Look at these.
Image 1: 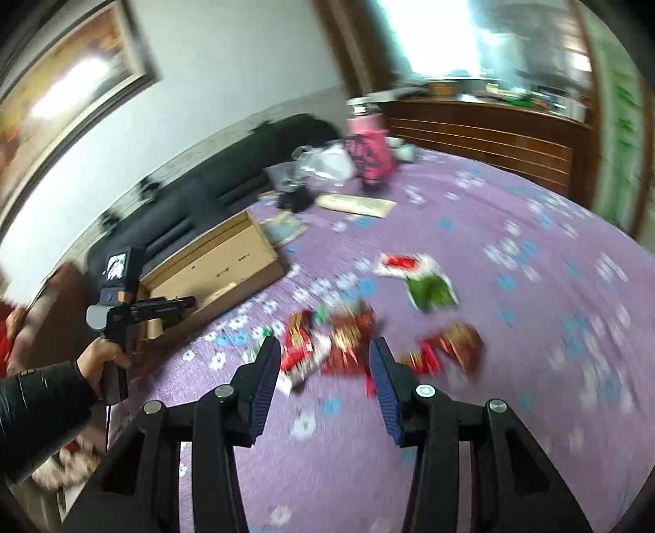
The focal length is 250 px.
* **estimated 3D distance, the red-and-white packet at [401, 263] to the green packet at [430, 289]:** 6.6 cm
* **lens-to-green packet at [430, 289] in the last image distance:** 25.3 cm
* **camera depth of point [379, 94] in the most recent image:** 106.3 cm
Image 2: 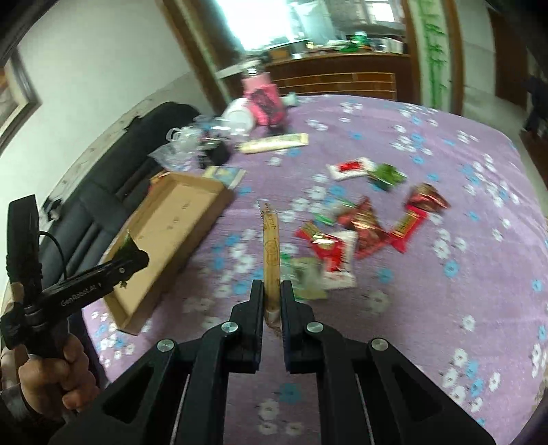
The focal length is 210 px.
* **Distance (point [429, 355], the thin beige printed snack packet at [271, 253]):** 20.2 cm
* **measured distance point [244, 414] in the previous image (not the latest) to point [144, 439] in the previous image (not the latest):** 3.3 cm
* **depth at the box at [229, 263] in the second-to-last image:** 44.0 cm
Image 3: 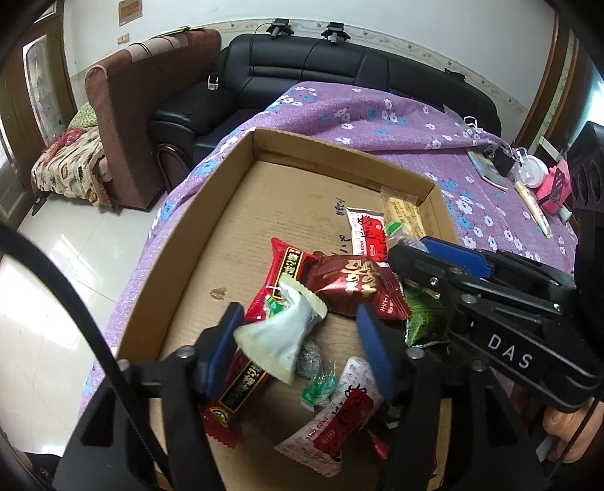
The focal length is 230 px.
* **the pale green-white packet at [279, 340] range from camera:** 10.2 cm
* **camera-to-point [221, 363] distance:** 7.8 cm
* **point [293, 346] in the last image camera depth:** 10.4 cm
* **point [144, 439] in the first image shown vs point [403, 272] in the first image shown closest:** point [144, 439] in the first image shown
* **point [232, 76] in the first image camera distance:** 117.0 cm
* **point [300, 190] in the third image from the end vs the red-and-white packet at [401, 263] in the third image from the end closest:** the red-and-white packet at [401, 263] in the third image from the end
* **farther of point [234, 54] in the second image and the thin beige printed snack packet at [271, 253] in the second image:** point [234, 54] in the second image
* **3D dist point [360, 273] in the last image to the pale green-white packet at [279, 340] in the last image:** 6.3 cm
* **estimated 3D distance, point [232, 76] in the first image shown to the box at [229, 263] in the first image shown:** 152.8 cm
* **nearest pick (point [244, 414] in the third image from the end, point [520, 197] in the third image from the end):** point [244, 414] in the third image from the end
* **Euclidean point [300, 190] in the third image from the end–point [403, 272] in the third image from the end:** 30.5 cm
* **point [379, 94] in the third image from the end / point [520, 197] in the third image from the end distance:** 112.3 cm
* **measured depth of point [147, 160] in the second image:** 111.9 cm
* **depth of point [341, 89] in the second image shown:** 89.3 cm
